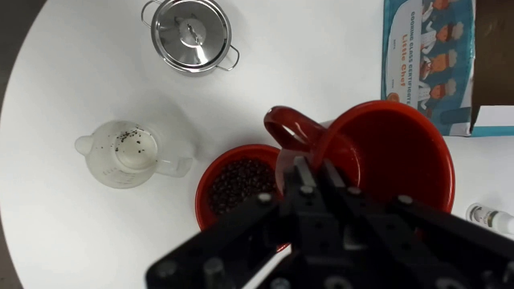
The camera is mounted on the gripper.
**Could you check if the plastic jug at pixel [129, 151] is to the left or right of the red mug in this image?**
left

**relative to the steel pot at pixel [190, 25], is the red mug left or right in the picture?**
right

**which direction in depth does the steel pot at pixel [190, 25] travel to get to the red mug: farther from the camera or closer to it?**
closer

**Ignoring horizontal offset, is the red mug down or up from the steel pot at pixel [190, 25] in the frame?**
down

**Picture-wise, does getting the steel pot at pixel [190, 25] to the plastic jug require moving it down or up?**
down

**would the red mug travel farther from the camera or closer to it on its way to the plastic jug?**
farther

